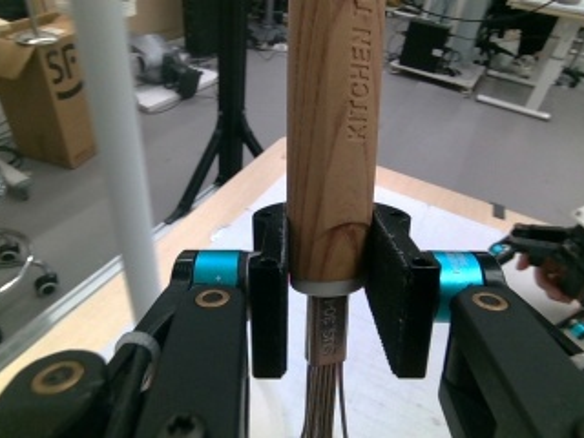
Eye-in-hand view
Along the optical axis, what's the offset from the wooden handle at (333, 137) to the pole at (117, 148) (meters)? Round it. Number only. 0.1
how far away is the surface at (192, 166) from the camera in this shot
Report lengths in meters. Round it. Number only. 1.8
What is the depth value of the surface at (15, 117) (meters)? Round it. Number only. 1.6
